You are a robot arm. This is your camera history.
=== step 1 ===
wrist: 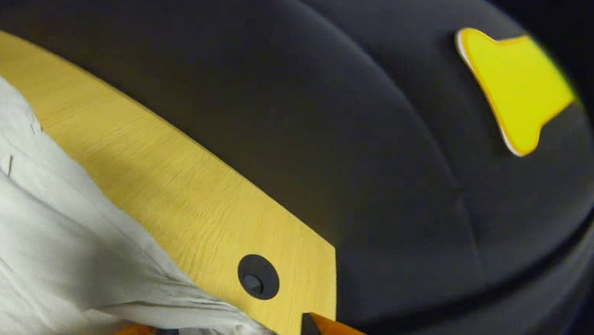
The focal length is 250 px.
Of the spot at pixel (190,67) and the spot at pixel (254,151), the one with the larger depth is the spot at pixel (254,151).
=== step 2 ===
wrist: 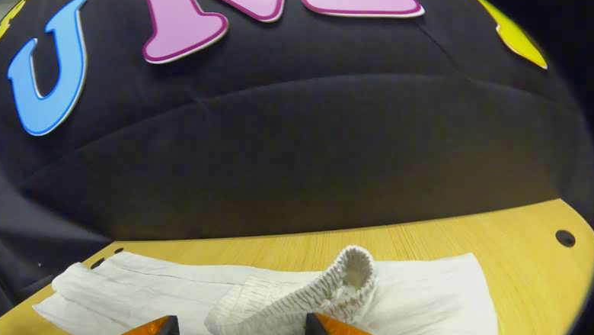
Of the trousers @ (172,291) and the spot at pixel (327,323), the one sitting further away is the trousers @ (172,291).
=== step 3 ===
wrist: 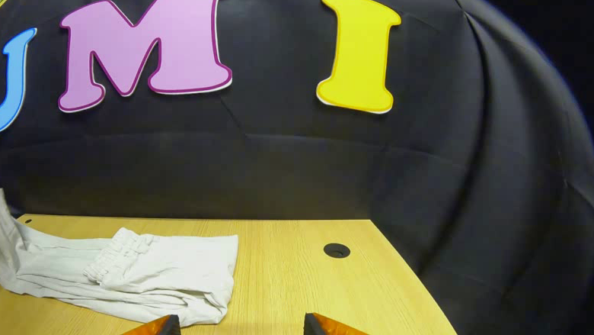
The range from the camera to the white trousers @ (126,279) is twenty-five centimetres.
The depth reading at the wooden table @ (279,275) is thirty-seven centimetres.
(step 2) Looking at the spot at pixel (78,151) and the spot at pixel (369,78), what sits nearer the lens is the spot at pixel (369,78).
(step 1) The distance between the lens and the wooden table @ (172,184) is twenty-four centimetres.
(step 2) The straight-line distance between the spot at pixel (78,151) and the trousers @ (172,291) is thirty-six centimetres.
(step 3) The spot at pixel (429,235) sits fifty-five centimetres from the camera.
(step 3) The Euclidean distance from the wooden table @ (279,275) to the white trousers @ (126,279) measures twenty-five centimetres.
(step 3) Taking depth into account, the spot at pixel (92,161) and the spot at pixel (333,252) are fifty-seven centimetres apart.
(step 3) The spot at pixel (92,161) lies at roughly forty centimetres from the camera.
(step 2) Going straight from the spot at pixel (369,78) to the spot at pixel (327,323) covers twenty-eight centimetres.
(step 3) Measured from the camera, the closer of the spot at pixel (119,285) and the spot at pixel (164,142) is the spot at pixel (119,285).
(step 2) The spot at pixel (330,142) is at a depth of thirty-one centimetres.
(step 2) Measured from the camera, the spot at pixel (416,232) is thirty-two centimetres away.
